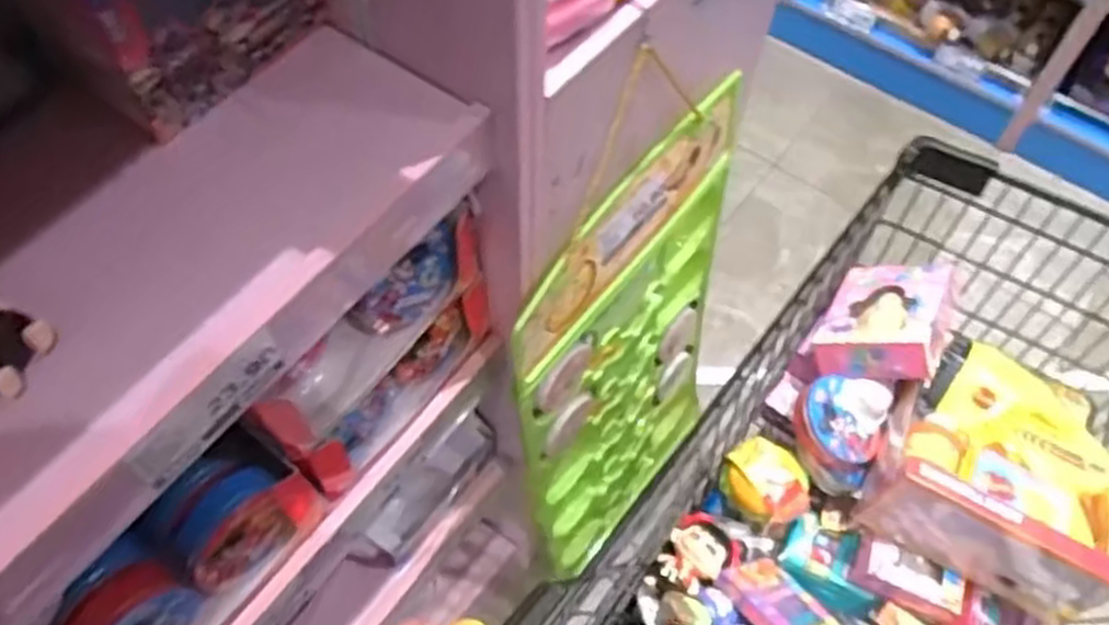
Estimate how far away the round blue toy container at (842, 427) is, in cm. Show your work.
Opposite edges: (842, 376), (842, 494)
Actual size: about 12.1 cm
Size in pixels = 494 - 376 = 118 px
Focal length: about 880 px
Depth = focal length * actual size / size in pixels = 880 * 12.1 / 118 = 90.2 cm
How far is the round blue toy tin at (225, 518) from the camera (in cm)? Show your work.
Opposite edges: (175, 569), (272, 475)
Actual size: about 9.8 cm
Size in pixels = sqrt((272 - 175)^2 + (569 - 475)^2) = 135 px
Depth = focal length * actual size / size in pixels = 880 * 9.8 / 135 = 63.9 cm
